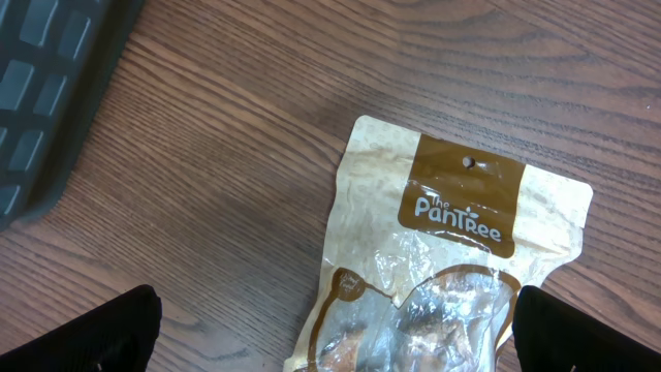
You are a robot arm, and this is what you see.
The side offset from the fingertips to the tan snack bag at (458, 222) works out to 3 inches right.
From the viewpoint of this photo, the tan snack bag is 8 inches away.
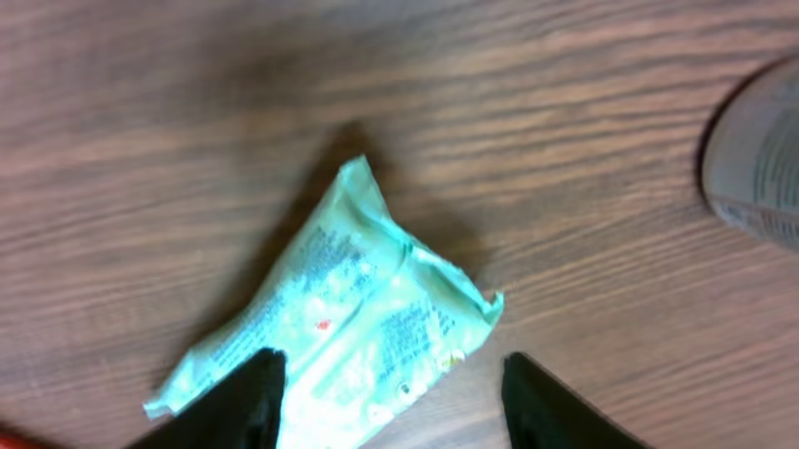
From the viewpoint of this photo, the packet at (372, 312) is 5 inches away.
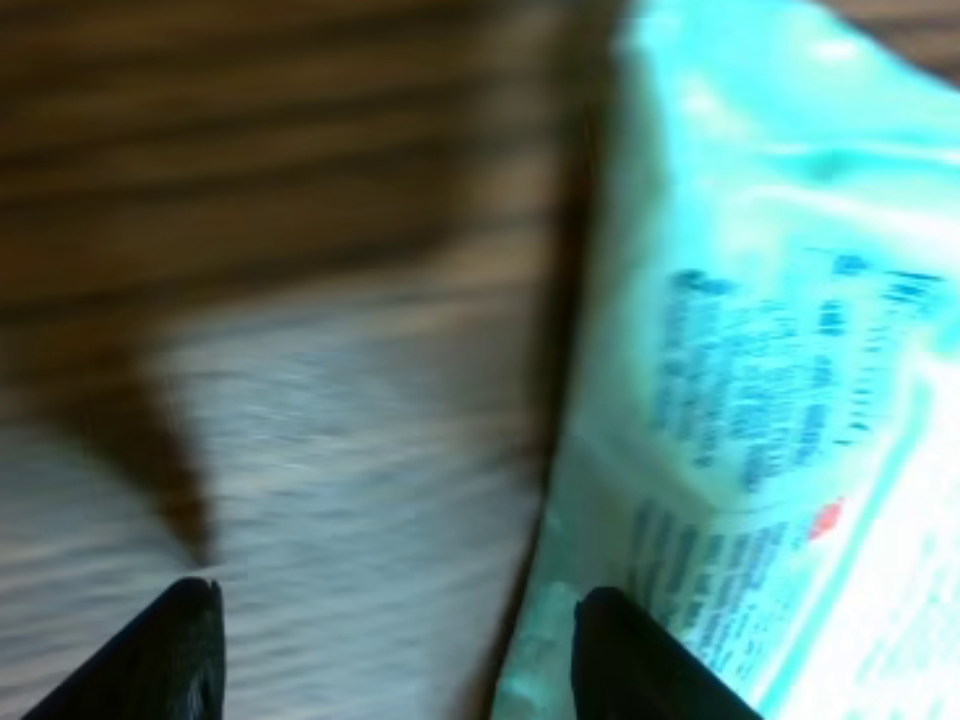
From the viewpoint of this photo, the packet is 4 inches away.
